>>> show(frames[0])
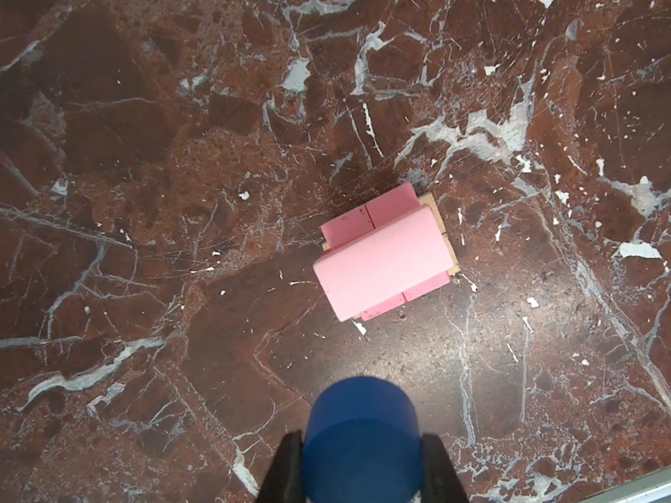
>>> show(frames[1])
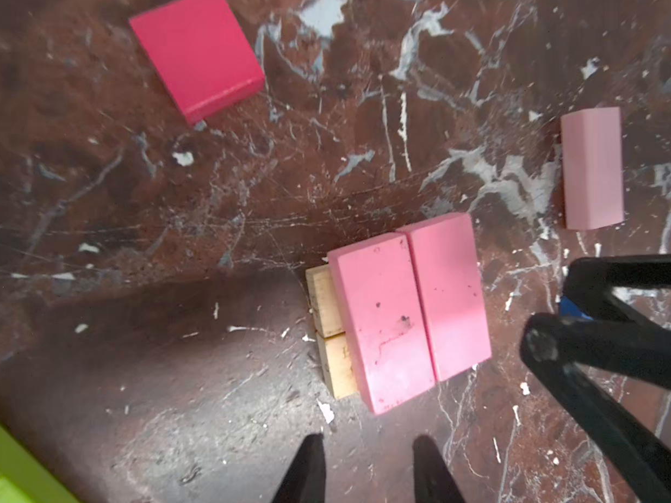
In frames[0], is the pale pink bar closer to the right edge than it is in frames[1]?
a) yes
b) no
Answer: b)
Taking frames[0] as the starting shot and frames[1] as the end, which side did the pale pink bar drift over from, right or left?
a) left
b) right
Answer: a)
